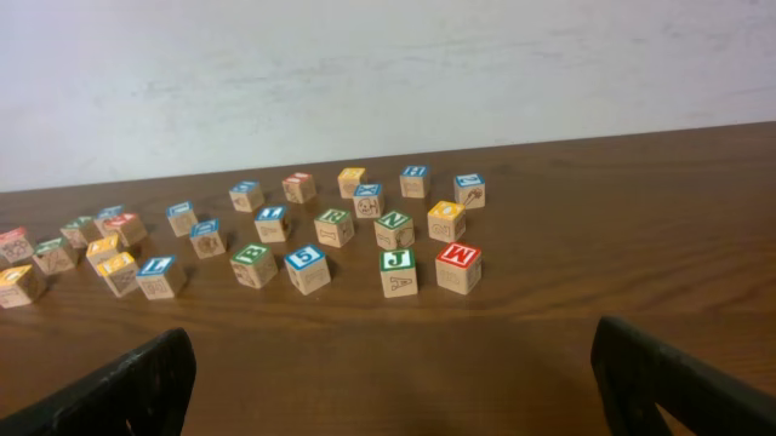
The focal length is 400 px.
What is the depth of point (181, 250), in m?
0.463
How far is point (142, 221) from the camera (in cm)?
54.1
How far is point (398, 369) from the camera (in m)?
0.283
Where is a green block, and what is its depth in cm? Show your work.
Position in the image: (397, 259)
Endpoints: (381, 261), (413, 257)
Span in pixels = √((413 − 381)² + (261 − 257)²) = 32 px
Real span ≈ 2.8 cm
Depth = focal length × real span ÷ span in pixels = 400 × 2.8 ÷ 32 = 35.0 cm
